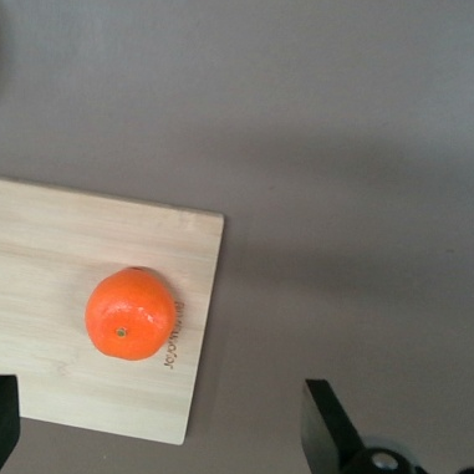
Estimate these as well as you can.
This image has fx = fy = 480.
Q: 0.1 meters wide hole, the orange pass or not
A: Yep
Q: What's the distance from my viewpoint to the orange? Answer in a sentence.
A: In camera coordinates, the orange has a depth of 0.384 meters.
